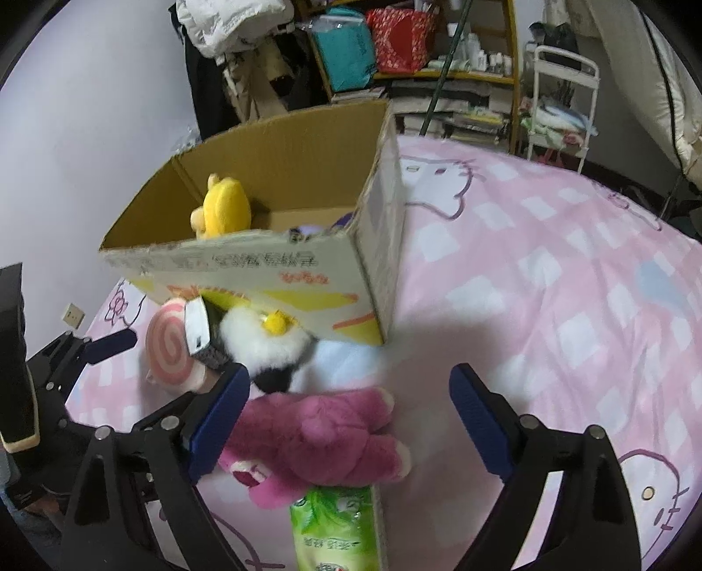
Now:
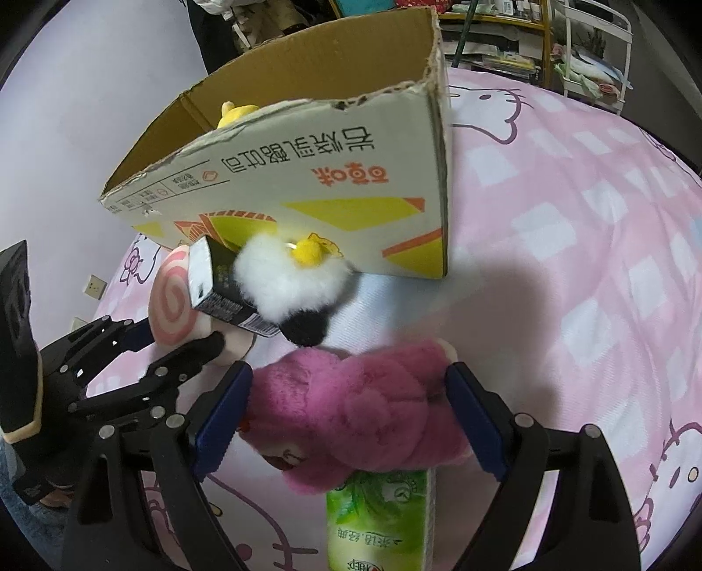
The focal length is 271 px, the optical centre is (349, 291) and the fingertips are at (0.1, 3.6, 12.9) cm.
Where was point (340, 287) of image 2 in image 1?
[300, 350]
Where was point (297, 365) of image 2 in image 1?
[266, 402]
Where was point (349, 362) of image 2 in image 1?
[307, 399]
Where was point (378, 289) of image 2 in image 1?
[331, 352]
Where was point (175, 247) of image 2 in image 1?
[163, 300]
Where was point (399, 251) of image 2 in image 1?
[345, 326]
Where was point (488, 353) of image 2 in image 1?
[421, 403]
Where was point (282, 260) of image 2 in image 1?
[256, 328]
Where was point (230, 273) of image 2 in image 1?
[218, 332]
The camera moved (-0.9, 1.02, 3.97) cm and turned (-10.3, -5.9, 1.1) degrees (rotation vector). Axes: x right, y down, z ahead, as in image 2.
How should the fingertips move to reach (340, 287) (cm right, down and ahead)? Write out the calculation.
Same point in image 1: (300, 350)
Lens distortion: too large to triangulate
Depth ≈ 13.6 cm
Right of the camera = (x - centre x) × depth / focal length = (340 - 349) × 13.6 / 271 = -0.5 cm
Down from the camera = (y - centre y) × depth / focal length = (287 - 291) × 13.6 / 271 = -0.2 cm
From the fingertips = (right, down, depth) - fingertips = (-0.5, -0.2, 13.6) - (0.1, 3.6, 12.9) = (-0.6, -3.8, 0.7) cm
Is that point where the fingertips would close? no
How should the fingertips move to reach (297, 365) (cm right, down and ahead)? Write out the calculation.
Same point in image 1: (266, 402)
Lens distortion: too large to triangulate
Depth ≈ 11.0 cm
Right of the camera = (x - centre x) × depth / focal length = (297 - 349) × 11.0 / 271 = -2.1 cm
Down from the camera = (y - centre y) × depth / focal length = (365 - 291) × 11.0 / 271 = 3.0 cm
From the fingertips = (right, down, depth) - fingertips = (-2.1, 3.0, 11.0) - (0.1, 3.6, 12.9) = (-2.2, -0.6, -1.9) cm
Is that point where the fingertips would close? maybe
